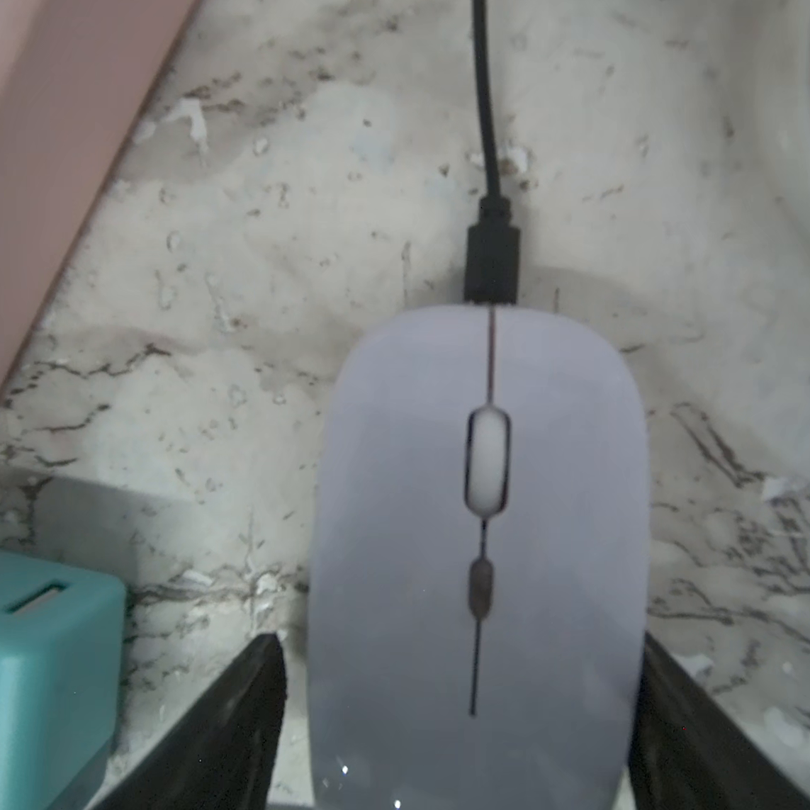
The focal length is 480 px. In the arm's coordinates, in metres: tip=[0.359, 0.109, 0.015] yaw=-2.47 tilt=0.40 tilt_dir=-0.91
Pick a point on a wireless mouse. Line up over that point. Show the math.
Wireless mouse: pixel (479, 560)
Where the gripper would land: (441, 665)
Gap right in the image ~ 0.006 m
Gap up in the image ~ 0.026 m
Image right, in the arm's axes = (cos(yaw), sin(yaw)) = (cos(-2.47), sin(-2.47)) = (-0.783, -0.622)
Image up, in the arm's axes = (-sin(yaw), cos(yaw)) = (0.622, -0.783)
Move = gap right * image right + gap up * image up = 0.006 * (-0.783, -0.622) + 0.026 * (0.622, -0.783) = (0.011, -0.024) m
Target = tip + move = (0.359, 0.109) + (0.011, -0.024) = (0.370, 0.085) m
Distance to move = sqrt(0.011**2 + (-0.024)**2) = 0.026 m
Lined up before moving (within 0.02 m)? 0.026 >= 0.02, so no
